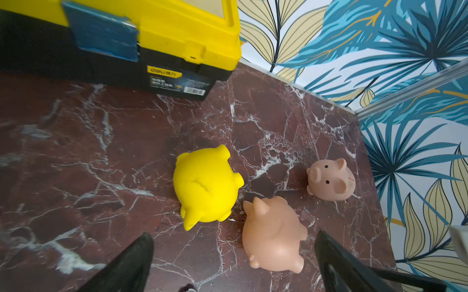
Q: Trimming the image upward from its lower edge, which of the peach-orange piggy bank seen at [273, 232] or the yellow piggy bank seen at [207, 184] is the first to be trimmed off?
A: the peach-orange piggy bank
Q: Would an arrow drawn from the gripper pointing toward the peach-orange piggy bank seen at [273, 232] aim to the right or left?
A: right
